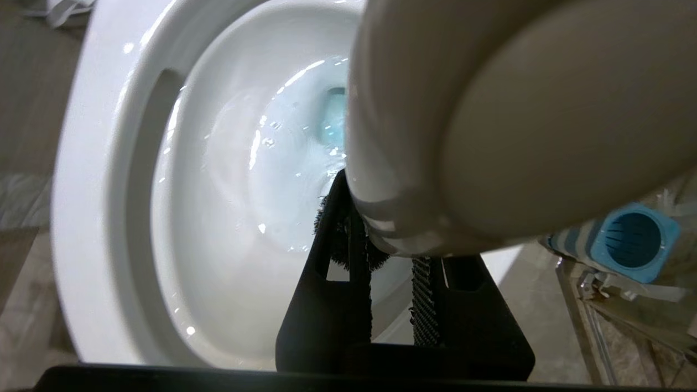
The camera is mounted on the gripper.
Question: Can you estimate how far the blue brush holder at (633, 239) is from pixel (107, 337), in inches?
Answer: 26.1 in

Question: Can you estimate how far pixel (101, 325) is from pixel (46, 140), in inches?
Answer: 22.8 in

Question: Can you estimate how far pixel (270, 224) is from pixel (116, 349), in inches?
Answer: 7.9 in

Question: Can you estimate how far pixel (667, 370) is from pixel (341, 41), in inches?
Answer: 32.9 in

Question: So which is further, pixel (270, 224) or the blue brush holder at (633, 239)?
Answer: The blue brush holder at (633, 239)

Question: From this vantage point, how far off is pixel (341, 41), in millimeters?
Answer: 385 mm

